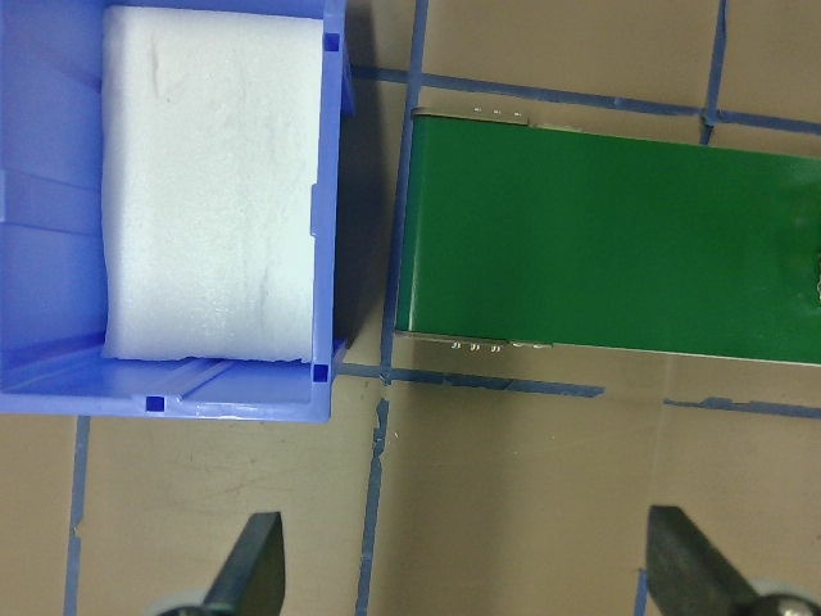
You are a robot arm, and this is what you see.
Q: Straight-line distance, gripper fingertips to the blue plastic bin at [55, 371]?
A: About 343 mm.
